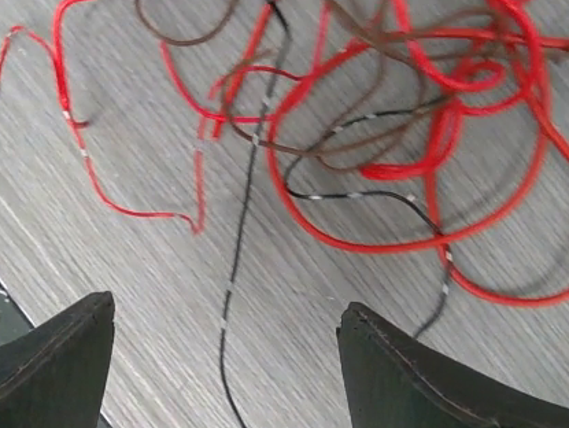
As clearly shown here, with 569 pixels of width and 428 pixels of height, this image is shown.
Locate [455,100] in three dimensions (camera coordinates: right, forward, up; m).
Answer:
(0.060, 0.198, 0.040)

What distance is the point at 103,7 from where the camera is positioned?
0.216 metres

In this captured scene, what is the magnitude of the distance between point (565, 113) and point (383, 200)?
0.221 feet

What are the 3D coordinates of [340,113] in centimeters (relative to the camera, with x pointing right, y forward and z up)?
(2.1, 20.7, 3.7)

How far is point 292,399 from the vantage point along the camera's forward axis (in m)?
0.227

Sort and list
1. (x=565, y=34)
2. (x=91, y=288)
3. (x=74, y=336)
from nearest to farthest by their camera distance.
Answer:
(x=74, y=336), (x=565, y=34), (x=91, y=288)

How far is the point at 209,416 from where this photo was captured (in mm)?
235

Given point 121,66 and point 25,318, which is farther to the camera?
point 25,318

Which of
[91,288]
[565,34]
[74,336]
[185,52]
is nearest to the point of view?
[74,336]

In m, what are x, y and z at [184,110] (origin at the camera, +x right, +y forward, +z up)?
(-0.041, 0.216, 0.042)

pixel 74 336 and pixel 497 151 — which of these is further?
pixel 497 151

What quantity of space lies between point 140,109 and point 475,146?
130 mm

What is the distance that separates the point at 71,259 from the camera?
23.5 cm

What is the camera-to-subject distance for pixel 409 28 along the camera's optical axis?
0.198m

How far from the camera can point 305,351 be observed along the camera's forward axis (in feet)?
0.731

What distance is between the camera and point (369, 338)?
0.387 ft

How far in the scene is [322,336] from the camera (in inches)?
8.69

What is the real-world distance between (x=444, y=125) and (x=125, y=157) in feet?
0.416

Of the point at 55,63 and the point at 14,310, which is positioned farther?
the point at 14,310

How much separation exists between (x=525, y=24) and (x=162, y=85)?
131 mm

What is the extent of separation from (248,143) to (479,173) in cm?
8.6

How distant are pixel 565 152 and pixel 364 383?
0.122m

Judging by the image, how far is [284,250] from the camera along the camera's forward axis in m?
0.218
